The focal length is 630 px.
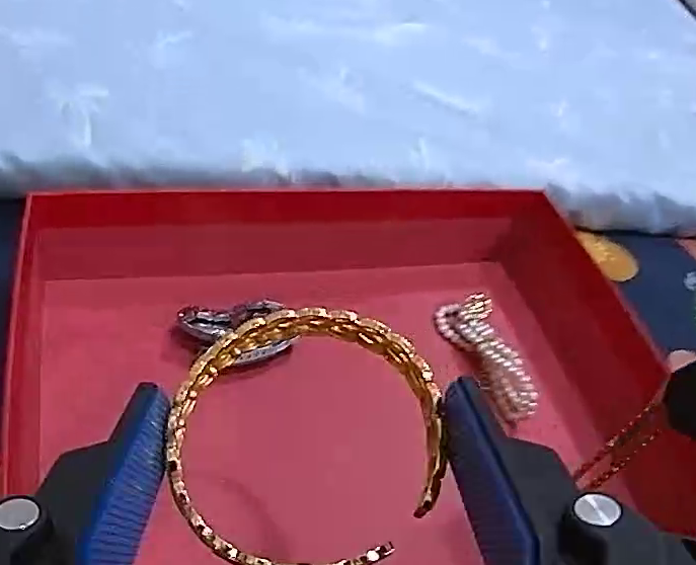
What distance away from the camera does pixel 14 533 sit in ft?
0.229

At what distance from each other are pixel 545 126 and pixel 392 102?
0.108m

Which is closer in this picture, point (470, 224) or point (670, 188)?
point (470, 224)

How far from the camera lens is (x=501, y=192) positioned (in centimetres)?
29.0

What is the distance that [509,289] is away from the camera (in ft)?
1.030

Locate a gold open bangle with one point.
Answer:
(202,463)

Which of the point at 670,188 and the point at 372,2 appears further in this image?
the point at 372,2

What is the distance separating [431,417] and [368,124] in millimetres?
226

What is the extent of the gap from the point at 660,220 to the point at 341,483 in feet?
0.928

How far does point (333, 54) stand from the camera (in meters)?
0.372

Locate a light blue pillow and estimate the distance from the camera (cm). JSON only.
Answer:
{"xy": [303, 17], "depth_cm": 39.9}

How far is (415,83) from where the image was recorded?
371mm

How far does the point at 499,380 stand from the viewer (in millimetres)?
261

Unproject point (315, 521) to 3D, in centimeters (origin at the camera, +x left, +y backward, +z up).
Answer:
(1.0, -20.7, -8.4)

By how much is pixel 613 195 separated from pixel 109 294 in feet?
0.946

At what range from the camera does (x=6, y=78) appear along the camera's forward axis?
10.73 inches

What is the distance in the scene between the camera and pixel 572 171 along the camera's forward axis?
34.8 cm

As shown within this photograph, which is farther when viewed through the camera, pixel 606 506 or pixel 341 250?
pixel 341 250

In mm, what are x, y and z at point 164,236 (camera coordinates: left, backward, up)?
(74, -246, 18)

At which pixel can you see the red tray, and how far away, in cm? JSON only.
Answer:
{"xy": [273, 212], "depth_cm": 25.5}
